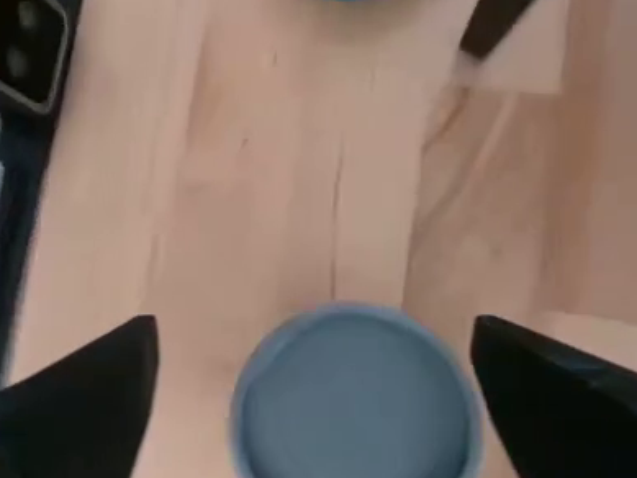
### From this vantage point, how far off is the spot at pixel 280,203? Answer in a sentence.
The spot at pixel 280,203 is at a depth of 0.201 metres.

### What's the depth of the spot at pixel 434,120 in this frame? Answer in a sentence.
The distance from the camera to the spot at pixel 434,120 is 0.202 metres.

### which one closer to camera, the spot at pixel 320,38 or the spot at pixel 528,336? Answer in a sentence.
The nearer to the camera, of the spot at pixel 320,38 and the spot at pixel 528,336, is the spot at pixel 528,336.

### Is the spot at pixel 31,426 or the spot at pixel 329,259 the nearer one? Answer in a sentence.
Between the spot at pixel 329,259 and the spot at pixel 31,426, the nearer to the camera turns out to be the spot at pixel 31,426.

### What is the depth value of the spot at pixel 433,449? Answer in a sentence.
Seen from the camera, the spot at pixel 433,449 lies at a depth of 0.137 metres.

### I want to know how far the spot at pixel 329,259 is from the spot at pixel 280,203. Answer in a sentence.
The 3D distance between the spot at pixel 329,259 and the spot at pixel 280,203 comes to 0.028 metres.

### How far apart, point to point, are the spot at pixel 31,426 and the spot at pixel 433,449? Answer in a sentence.
The spot at pixel 433,449 lies at a distance from the spot at pixel 31,426 of about 0.105 metres.

### How far apart are the spot at pixel 434,120 and the spot at pixel 528,336 in real space, point to point? Answer in a sentence.
A string stretched from the spot at pixel 434,120 to the spot at pixel 528,336 would measure 0.122 metres.

